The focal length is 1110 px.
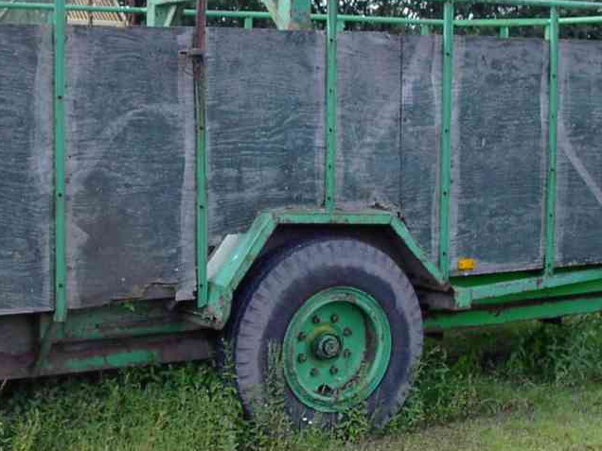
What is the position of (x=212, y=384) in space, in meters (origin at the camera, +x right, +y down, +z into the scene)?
(-0.45, 0.80, 5.71)

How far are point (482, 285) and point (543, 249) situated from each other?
471mm

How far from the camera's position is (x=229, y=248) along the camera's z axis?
5.60 m

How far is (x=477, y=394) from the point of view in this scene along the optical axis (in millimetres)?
6869

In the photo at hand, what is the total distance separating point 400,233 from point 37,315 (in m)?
1.96

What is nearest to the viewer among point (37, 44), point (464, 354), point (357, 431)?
point (37, 44)

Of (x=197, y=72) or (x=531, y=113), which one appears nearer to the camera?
(x=197, y=72)

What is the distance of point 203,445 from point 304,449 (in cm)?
52

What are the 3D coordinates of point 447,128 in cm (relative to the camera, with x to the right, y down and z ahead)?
(82, -54, 621)

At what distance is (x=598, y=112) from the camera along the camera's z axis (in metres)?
6.82

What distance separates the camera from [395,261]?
622cm

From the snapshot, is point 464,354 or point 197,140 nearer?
point 197,140

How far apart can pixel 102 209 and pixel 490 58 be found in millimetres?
2473

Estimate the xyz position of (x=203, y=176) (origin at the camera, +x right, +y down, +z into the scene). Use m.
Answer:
(-0.48, -0.24, 5.49)

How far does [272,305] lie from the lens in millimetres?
5691

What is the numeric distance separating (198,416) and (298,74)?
180 centimetres

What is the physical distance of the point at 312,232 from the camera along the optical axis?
5.94m

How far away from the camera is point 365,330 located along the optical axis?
6154mm

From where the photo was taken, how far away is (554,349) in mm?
7454

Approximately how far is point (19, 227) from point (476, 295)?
2.66 metres

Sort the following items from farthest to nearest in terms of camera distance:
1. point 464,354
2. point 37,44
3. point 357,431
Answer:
point 464,354 > point 357,431 > point 37,44

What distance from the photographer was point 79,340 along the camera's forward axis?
5.53m

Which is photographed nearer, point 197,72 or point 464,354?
point 197,72
